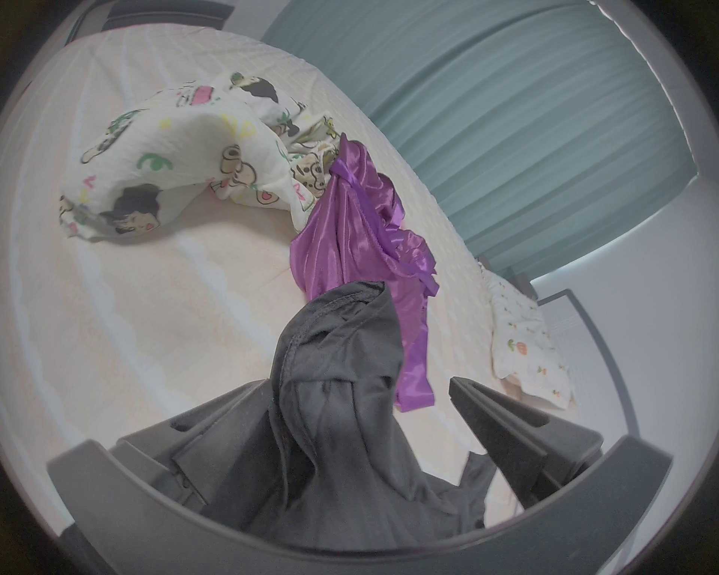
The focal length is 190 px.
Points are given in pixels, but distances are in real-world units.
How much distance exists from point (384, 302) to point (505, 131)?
143.9 cm

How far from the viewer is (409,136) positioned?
1067mm

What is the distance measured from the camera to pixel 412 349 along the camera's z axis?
0.21 metres

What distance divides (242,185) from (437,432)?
357 millimetres

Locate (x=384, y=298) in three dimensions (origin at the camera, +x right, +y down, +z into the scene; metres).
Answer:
(0.021, 0.009, 0.156)

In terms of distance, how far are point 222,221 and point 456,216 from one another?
1.41 metres

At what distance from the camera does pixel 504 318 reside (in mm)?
624

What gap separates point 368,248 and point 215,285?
0.414 feet

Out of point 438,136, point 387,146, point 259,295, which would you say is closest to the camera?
point 259,295

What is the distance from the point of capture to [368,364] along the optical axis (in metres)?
0.15

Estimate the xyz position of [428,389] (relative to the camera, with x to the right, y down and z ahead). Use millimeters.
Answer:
(75, 111, 189)

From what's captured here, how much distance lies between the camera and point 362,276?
6.51 inches

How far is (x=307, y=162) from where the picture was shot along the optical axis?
0.544 feet

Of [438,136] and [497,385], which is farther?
[438,136]

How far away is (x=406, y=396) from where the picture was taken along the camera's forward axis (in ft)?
0.59

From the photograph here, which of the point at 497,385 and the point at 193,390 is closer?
the point at 193,390

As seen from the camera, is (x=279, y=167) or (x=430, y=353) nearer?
(x=279, y=167)

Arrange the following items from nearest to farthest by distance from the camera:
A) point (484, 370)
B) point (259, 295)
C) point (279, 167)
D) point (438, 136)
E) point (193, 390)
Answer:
point (193, 390) → point (279, 167) → point (259, 295) → point (484, 370) → point (438, 136)

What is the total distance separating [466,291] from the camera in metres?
0.57

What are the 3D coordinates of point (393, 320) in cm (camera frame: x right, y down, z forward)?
(2.9, 2.8, 16.2)

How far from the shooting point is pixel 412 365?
19.4 cm

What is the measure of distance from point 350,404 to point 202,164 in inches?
8.18

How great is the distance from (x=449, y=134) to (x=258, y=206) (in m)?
1.36
